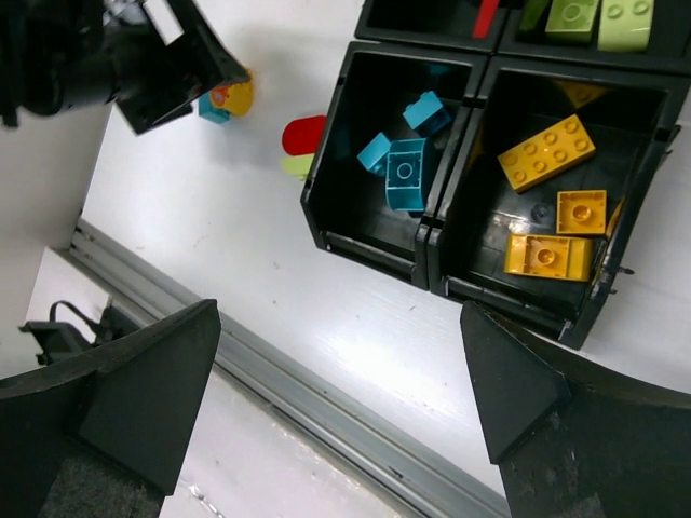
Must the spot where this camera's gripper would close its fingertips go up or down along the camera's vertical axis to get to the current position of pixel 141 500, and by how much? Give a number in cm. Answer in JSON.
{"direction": "down", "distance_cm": 3.8}

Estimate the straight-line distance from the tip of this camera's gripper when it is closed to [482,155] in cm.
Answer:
21.9

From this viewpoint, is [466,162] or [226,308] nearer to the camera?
[466,162]

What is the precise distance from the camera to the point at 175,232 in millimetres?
551

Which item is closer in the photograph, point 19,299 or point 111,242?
point 111,242

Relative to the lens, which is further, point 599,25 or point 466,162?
point 599,25

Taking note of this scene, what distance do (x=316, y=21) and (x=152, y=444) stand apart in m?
0.47

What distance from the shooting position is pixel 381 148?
0.38 metres

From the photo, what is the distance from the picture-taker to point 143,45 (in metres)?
0.35

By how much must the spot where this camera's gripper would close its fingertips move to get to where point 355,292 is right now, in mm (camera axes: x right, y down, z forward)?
(7, 18, 272)

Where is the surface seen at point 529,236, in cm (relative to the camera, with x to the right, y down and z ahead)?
(13.5, -1.5, 32.7)

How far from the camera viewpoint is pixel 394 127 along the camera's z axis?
402 millimetres

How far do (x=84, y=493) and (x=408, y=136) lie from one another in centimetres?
36.9

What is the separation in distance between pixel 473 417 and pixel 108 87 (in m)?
0.40

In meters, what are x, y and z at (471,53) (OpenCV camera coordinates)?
(0.083, -0.145, 0.302)

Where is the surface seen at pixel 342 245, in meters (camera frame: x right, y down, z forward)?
(-0.011, -0.009, 0.385)

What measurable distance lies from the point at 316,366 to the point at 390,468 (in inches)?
4.78

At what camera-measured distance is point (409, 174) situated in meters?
0.36

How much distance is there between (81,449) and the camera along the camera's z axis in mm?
76

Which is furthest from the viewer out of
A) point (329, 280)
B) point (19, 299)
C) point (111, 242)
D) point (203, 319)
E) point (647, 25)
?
point (19, 299)

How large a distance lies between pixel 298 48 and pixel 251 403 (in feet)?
1.31

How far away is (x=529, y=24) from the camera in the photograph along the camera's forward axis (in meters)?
0.30

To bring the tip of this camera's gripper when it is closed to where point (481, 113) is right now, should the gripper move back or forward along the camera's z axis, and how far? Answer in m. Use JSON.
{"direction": "forward", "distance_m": 0.144}

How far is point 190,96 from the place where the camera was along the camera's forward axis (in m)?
0.39

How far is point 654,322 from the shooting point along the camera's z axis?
30.4 centimetres

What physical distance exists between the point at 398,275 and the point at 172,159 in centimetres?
37.2

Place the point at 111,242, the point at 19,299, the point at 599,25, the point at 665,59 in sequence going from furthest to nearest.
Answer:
the point at 19,299
the point at 111,242
the point at 599,25
the point at 665,59
